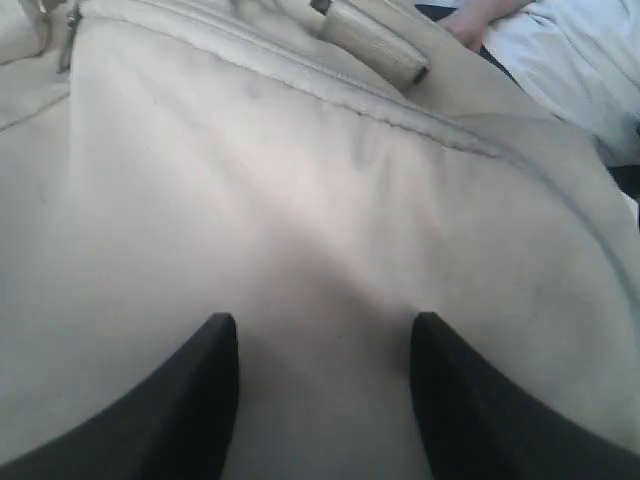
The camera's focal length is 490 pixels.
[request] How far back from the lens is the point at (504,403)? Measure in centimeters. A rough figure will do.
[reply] About 8 cm
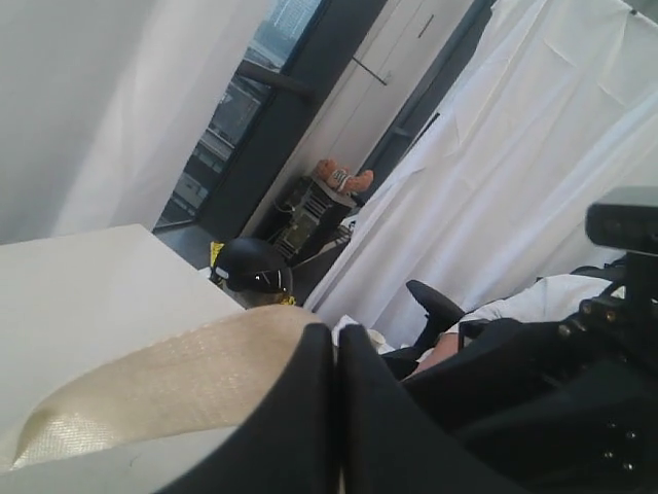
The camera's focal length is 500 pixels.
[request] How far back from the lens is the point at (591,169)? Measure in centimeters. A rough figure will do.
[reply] About 193 cm
